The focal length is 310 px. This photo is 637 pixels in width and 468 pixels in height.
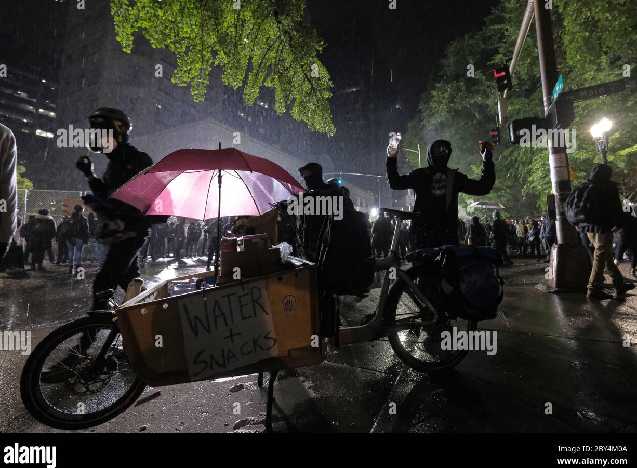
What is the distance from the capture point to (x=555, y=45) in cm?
1473

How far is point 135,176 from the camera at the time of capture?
7.07 ft

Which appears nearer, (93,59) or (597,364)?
(597,364)

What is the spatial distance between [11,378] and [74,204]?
1391 cm

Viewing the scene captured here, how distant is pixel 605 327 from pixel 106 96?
59151 millimetres

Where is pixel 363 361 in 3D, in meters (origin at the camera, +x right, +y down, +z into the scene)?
(0.45, 1.28, 3.11)

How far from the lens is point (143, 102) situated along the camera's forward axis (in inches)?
1839

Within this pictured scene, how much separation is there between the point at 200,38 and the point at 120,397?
241 inches

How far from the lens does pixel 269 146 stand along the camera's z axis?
149 feet

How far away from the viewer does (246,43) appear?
620 cm

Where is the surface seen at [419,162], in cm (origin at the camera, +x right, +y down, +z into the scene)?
(969, -688, 2984)

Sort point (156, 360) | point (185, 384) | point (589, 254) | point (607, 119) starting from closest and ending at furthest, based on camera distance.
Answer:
point (156, 360) < point (185, 384) < point (589, 254) < point (607, 119)

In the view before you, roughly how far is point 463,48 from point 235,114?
129ft

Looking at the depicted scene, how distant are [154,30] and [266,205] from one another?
189 inches

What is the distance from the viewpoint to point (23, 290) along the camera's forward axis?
266 inches

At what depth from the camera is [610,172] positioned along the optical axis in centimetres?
524

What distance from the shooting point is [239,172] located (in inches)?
119

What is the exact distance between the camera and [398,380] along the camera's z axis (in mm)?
2678

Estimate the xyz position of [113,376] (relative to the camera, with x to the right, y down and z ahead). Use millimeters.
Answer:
(-1523, 1057, 2281)

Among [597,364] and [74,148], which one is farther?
[74,148]

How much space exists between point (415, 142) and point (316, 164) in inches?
1372

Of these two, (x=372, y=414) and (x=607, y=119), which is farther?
(x=607, y=119)

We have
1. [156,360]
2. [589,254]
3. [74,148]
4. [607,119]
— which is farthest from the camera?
[74,148]
